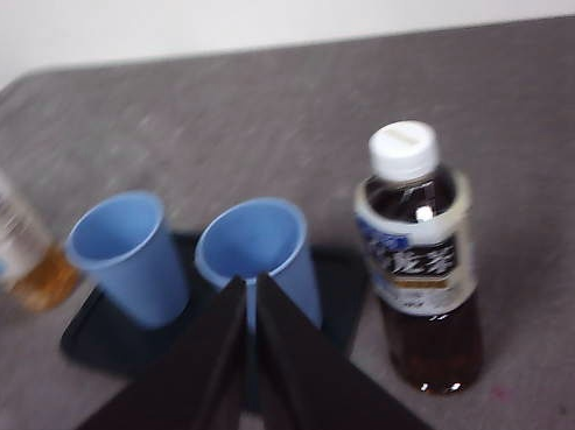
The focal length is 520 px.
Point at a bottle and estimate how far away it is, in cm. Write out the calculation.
Pixel: (414, 202)
Edges: (366, 262), (472, 253)
Size in pixels = sqrt((472 - 366)**2 + (262 - 253)**2) = 106 px
True size ~ 5.8 cm
Depth = focal length * true size / size in pixels = 520 * 5.8 / 106 = 28.5 cm
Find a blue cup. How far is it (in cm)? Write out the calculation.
Pixel: (120, 244)
Edges: (105, 201), (145, 326)
Size in pixels = sqrt((145 - 105)**2 + (326 - 201)**2) = 131 px
True size ~ 11.9 cm
Depth = focal length * true size / size in pixels = 520 * 11.9 / 131 = 47.2 cm
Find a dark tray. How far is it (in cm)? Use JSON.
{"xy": [100, 339], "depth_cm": 48.7}
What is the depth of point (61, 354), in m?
0.490
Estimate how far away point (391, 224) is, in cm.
28.1
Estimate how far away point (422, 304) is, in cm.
30.8
